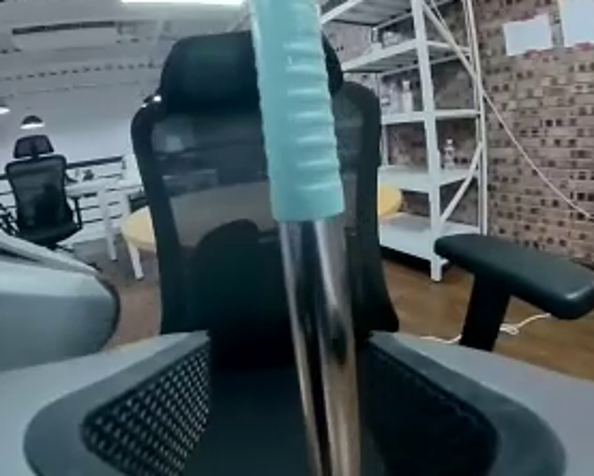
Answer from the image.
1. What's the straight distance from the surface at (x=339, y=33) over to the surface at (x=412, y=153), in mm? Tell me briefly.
The 3D distance between the surface at (x=339, y=33) and the surface at (x=412, y=153) comes to 1466mm.
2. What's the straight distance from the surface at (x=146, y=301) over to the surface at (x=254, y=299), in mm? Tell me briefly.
The 3D distance between the surface at (x=146, y=301) and the surface at (x=254, y=299) comes to 1839mm.
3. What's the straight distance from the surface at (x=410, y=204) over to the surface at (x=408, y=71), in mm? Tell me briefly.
The 3D distance between the surface at (x=410, y=204) and the surface at (x=408, y=71) comes to 1143mm.
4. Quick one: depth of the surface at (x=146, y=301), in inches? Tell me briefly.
The camera sees the surface at (x=146, y=301) at a depth of 85in.
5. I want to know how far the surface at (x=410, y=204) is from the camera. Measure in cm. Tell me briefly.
The camera is separated from the surface at (x=410, y=204) by 277cm.
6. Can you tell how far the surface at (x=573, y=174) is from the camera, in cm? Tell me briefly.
The range from the camera to the surface at (x=573, y=174) is 159cm.
